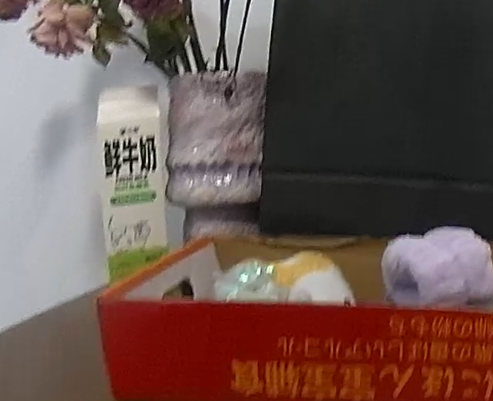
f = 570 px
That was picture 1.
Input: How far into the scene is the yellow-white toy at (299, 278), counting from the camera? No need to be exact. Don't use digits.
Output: Eighteen inches.
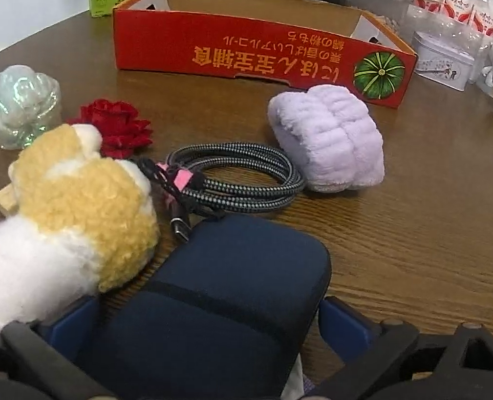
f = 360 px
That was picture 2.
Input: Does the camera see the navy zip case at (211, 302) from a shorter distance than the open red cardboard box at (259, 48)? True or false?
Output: True.
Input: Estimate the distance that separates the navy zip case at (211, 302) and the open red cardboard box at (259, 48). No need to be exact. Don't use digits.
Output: Eleven inches.
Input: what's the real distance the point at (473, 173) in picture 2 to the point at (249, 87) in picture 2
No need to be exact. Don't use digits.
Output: Ten inches.
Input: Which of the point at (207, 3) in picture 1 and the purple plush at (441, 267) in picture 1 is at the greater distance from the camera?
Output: The point at (207, 3) in picture 1.
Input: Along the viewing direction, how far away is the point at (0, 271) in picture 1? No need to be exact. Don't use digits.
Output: Thirty-nine inches.
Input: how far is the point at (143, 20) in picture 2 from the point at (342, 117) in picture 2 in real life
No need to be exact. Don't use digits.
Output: Nine inches.
